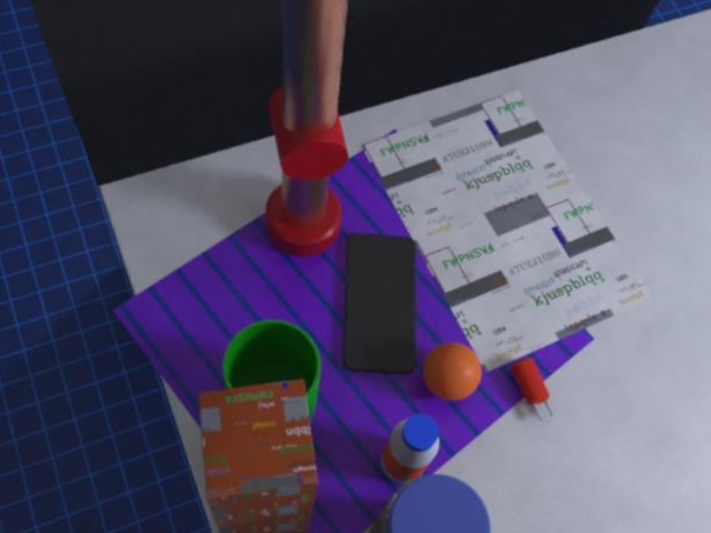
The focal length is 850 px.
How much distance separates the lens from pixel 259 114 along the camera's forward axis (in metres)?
1.471

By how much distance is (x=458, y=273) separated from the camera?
35.88 inches

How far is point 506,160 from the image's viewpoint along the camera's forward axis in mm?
979

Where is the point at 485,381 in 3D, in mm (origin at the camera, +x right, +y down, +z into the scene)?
(132, 117, 861)

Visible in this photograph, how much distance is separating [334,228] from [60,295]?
101.5cm

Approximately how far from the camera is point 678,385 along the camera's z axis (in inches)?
34.55

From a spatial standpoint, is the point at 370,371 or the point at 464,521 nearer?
the point at 464,521

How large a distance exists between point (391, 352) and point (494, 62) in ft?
3.053

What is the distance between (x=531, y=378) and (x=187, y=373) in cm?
34.0

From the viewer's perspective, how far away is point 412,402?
0.845 meters

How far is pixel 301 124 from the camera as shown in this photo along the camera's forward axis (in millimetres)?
714

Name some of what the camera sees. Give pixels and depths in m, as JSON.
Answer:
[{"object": "ball", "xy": [452, 371], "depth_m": 0.805}, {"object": "phone", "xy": [380, 305], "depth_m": 0.879}, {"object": "box", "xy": [258, 460], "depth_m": 0.594}]

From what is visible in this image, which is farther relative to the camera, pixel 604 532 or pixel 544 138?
pixel 544 138

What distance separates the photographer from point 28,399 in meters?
1.622

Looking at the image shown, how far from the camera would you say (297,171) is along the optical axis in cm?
75.6

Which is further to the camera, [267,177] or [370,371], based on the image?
[267,177]

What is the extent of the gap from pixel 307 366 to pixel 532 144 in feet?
1.290

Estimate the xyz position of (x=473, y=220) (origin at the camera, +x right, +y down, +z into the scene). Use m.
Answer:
(0.131, -0.051, 0.941)
